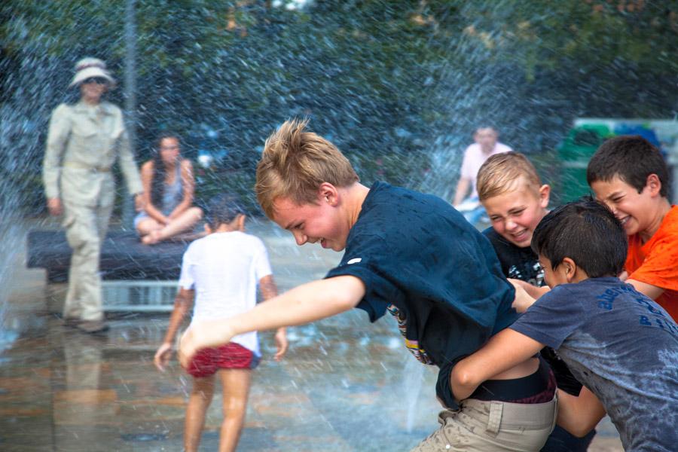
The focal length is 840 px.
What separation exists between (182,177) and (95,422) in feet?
10.6

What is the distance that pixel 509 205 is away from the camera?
2.99 metres

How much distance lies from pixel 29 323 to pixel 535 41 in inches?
309

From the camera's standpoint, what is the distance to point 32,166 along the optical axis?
8.97m

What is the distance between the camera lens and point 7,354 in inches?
229

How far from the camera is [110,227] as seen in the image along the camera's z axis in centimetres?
714

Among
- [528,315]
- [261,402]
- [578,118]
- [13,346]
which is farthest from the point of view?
[578,118]

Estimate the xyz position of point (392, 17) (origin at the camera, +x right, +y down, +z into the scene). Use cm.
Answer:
(64, -247, 992)

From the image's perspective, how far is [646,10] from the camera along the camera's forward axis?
1130 cm

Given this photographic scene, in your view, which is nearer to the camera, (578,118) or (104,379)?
(104,379)

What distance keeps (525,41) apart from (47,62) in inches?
247

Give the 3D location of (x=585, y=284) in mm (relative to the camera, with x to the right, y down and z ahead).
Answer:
(670, 159, 2273)

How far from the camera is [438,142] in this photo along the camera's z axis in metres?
10.1

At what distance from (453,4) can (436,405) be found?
680cm

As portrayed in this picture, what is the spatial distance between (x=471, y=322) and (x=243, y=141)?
780cm

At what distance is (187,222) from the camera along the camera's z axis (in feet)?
23.4

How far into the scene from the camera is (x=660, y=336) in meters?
2.15

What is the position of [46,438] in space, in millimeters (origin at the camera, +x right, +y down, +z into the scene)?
(-1477, 1074, 4223)

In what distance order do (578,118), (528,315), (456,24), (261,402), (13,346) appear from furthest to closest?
(578,118) > (456,24) > (13,346) > (261,402) > (528,315)

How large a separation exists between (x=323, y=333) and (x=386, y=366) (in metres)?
1.04

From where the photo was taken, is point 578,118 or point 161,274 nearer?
point 161,274

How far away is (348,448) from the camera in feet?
13.6

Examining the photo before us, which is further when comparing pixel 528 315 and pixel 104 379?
pixel 104 379
